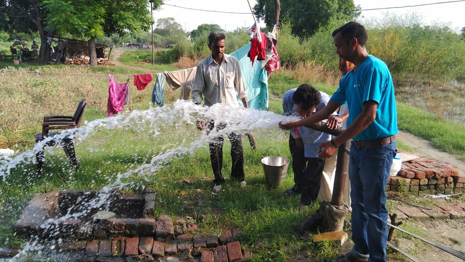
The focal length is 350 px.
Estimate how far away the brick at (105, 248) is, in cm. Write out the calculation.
Opposite edges: (104, 239), (104, 256)
Real size ≈ 16.5 cm
Size in the image = 256 − 239 = 17 px
Depth = focal length × real size ÷ size in the image = 350 × 16.5 ÷ 17 = 339.7 cm
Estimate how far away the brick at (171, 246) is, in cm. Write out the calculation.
Opposite edges: (171, 239), (171, 254)
Real size ≈ 14.8 cm
Size in the image = 254 − 239 = 15 px
Depth = focal length × real size ÷ size in the image = 350 × 14.8 ÷ 15 = 345.3 cm
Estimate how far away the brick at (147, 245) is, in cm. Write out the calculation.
Opposite edges: (146, 236), (146, 254)
Real size ≈ 16.6 cm
Size in the image = 254 − 236 = 18 px
Depth = focal length × real size ÷ size in the image = 350 × 16.6 ÷ 18 = 322.8 cm
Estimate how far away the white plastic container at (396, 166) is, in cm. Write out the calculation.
Opposite edges: (398, 154), (393, 176)
Real size ≈ 27.8 cm
Size in the image = √((398 − 393)² + (176 − 154)²) = 23 px
Depth = focal length × real size ÷ size in the image = 350 × 27.8 ÷ 23 = 423.0 cm
